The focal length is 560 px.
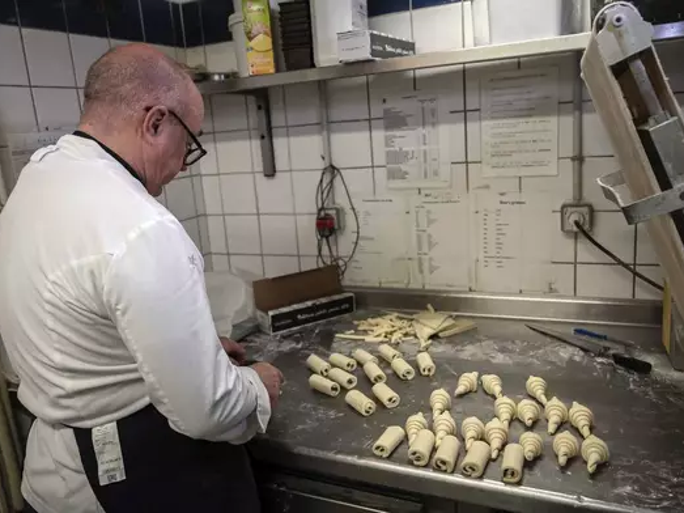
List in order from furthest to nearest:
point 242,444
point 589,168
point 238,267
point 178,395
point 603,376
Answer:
point 238,267, point 589,168, point 603,376, point 242,444, point 178,395

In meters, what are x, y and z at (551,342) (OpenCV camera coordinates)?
(0.54, 0.22, 1.46)

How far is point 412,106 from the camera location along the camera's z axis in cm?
165

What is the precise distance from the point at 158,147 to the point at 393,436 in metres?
0.67

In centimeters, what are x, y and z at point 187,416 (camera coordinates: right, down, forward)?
(-24, 25, 85)

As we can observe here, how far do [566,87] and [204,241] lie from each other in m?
1.31

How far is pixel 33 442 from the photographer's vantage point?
104 cm

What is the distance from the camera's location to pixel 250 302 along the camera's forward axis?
179cm

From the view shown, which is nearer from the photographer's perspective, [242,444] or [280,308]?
[242,444]

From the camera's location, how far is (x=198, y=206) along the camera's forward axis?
203cm

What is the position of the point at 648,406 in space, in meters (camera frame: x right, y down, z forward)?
(0.61, 0.30, 1.12)

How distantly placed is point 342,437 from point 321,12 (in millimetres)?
1048

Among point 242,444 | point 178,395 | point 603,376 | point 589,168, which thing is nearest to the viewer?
point 178,395

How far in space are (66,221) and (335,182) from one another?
3.50 feet

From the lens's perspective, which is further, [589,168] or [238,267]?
[238,267]

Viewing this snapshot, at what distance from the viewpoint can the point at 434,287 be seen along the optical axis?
5.75ft

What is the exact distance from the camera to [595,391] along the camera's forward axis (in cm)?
119

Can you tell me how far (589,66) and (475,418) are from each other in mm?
647

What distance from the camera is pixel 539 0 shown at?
4.23ft

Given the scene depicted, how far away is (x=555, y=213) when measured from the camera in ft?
5.10

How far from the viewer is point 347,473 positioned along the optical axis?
1031 mm

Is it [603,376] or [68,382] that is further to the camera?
[603,376]

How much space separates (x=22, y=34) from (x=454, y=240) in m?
1.30
